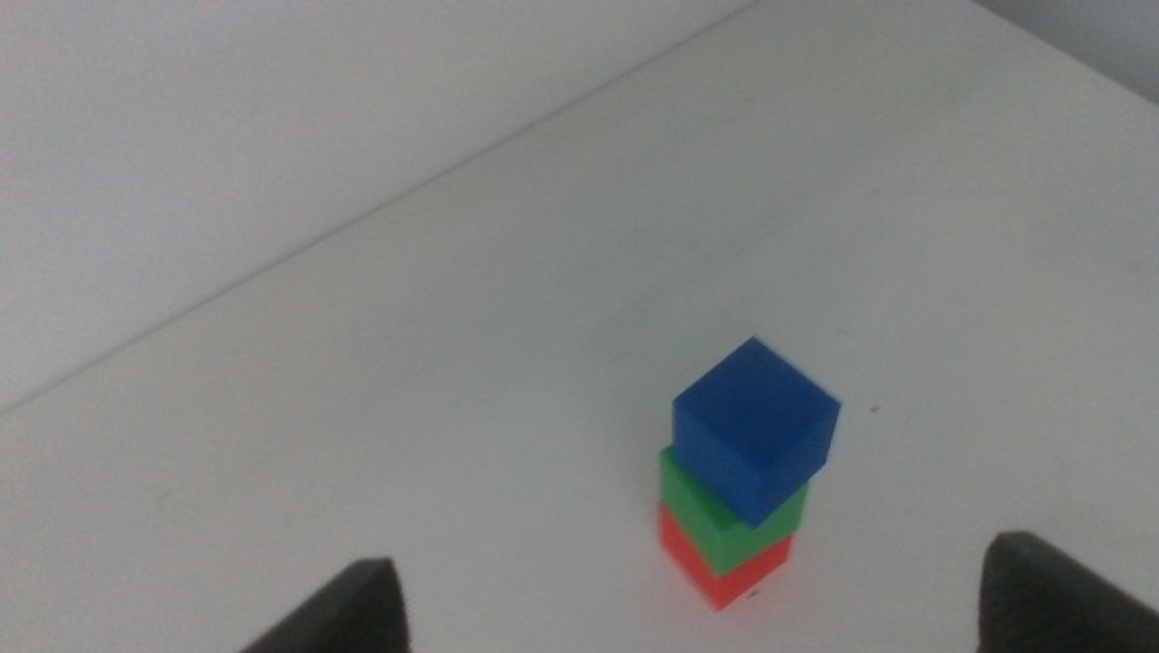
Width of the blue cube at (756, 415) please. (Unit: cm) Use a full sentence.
For the blue cube at (756, 415), the width is 6.4 centimetres.
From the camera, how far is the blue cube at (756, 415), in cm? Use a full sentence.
The distance from the camera to the blue cube at (756, 415) is 38.1 centimetres.
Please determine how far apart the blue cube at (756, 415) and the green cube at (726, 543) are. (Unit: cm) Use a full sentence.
Going straight from the blue cube at (756, 415) to the green cube at (726, 543) covers 6.9 centimetres.
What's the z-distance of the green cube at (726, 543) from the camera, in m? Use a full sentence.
The depth of the green cube at (726, 543) is 0.418 metres.
